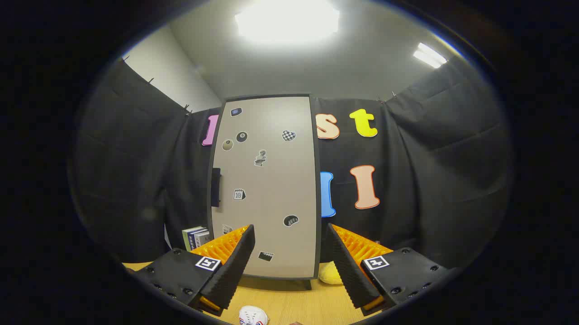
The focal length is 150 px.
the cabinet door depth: 45.8 cm
